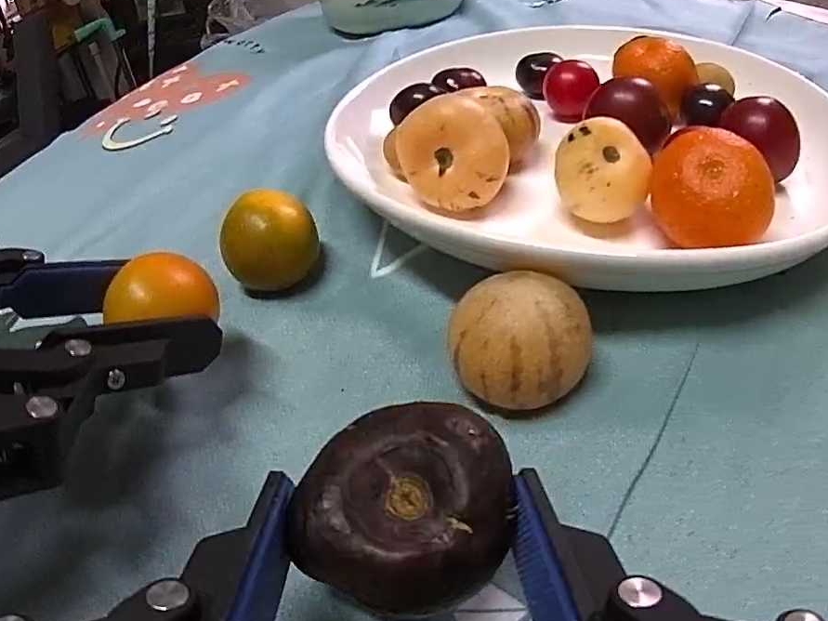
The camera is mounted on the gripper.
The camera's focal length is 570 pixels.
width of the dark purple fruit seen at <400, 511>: 4.3 centimeters
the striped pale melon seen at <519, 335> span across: 4.0 centimeters
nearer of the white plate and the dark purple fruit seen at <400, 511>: The dark purple fruit
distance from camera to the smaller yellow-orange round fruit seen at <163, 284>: 15.9 centimeters
